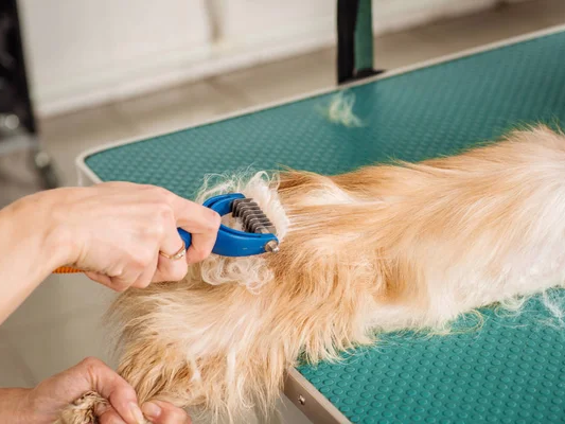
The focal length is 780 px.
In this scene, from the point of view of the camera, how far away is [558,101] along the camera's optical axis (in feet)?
5.09

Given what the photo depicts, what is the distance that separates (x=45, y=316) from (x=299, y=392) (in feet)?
4.17

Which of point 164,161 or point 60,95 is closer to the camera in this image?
point 164,161

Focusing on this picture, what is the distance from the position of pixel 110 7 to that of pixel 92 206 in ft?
7.53

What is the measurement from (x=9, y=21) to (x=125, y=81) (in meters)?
0.74

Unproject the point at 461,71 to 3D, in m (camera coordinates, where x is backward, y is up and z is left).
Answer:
(-1.75, 0.31, -0.40)

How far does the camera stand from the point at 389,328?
979 mm

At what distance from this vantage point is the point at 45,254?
0.79m

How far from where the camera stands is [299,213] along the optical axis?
1.03 m

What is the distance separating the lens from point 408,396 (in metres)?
0.88

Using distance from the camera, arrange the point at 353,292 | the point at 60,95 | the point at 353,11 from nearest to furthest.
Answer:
1. the point at 353,292
2. the point at 353,11
3. the point at 60,95

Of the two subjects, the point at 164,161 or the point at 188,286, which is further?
the point at 164,161

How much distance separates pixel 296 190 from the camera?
42.6 inches

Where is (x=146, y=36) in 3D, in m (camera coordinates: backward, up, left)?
(-3.05, 0.69, 0.53)

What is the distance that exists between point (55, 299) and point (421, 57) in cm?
188

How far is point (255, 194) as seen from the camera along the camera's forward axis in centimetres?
104

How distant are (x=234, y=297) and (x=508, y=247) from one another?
14.0 inches

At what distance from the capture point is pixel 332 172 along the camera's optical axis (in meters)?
1.38

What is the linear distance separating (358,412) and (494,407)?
0.15 m

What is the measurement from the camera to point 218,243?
925 mm

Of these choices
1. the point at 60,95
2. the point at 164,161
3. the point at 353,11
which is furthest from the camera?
the point at 60,95

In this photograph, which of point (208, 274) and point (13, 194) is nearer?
point (208, 274)

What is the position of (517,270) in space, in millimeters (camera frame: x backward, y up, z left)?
(-1004, -75, -302)
